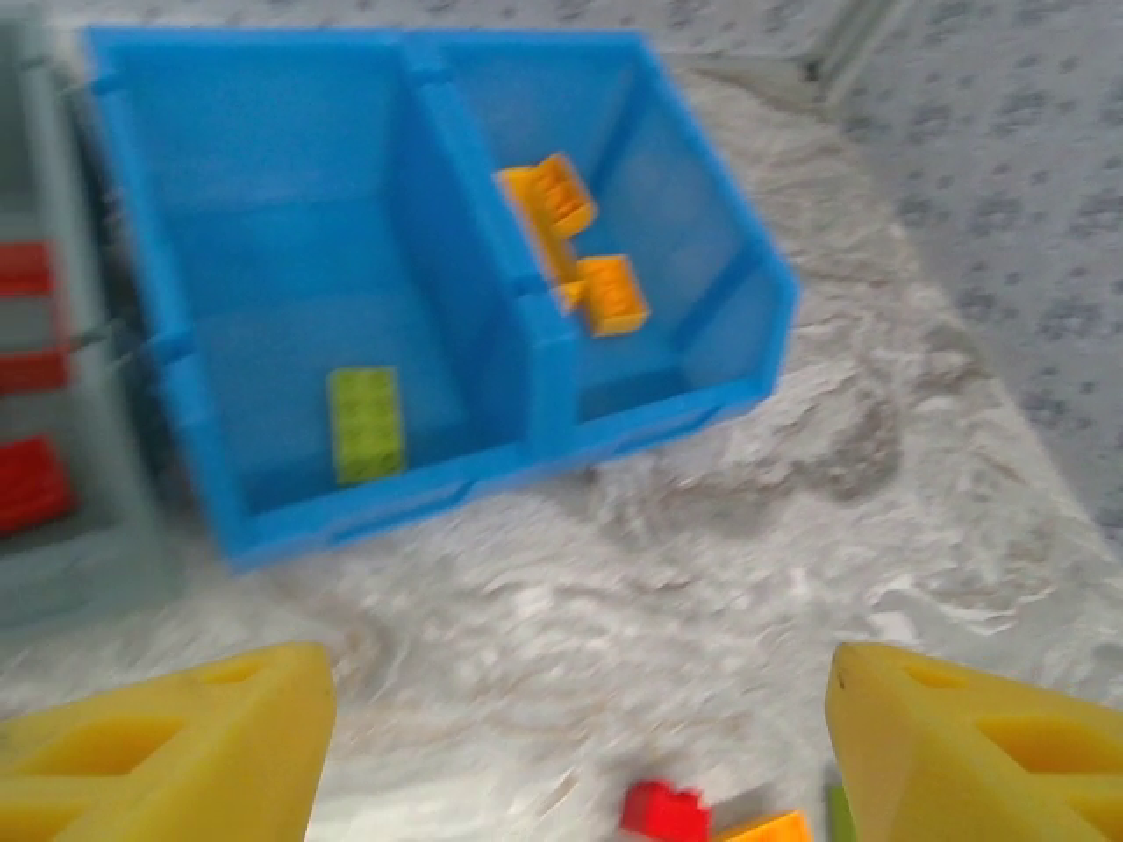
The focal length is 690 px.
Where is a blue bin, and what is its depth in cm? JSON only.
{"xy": [378, 500], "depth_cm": 30.5}
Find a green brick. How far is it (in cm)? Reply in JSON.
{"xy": [365, 423], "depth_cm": 35.5}
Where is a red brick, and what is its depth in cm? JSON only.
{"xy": [664, 813], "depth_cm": 30.9}
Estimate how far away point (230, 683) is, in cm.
7.7
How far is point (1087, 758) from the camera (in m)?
0.066
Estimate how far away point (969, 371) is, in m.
0.564
